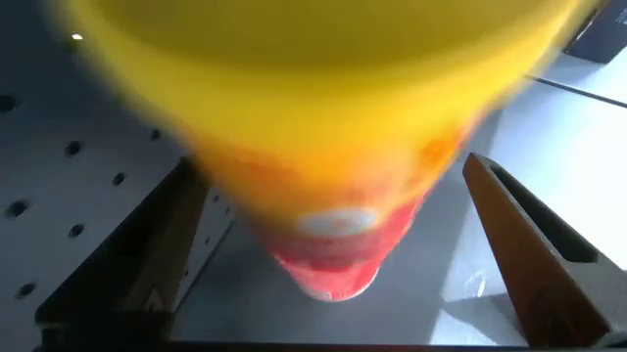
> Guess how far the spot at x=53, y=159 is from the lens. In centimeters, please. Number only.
11.5
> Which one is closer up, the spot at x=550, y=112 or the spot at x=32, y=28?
spot at x=32, y=28
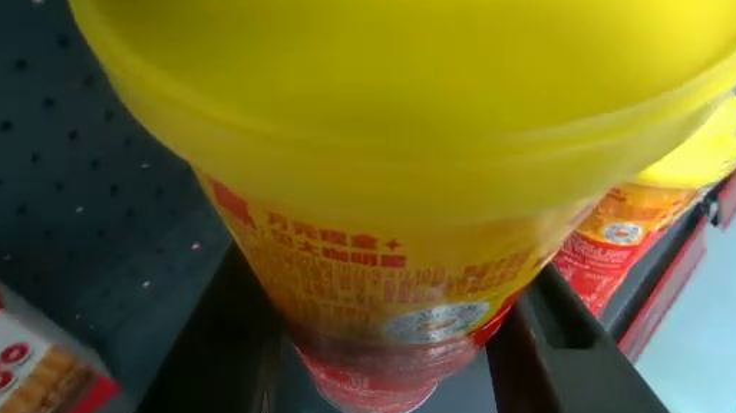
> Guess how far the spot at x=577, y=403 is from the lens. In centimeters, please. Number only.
6.8
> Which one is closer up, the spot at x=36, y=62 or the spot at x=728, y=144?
spot at x=728, y=144
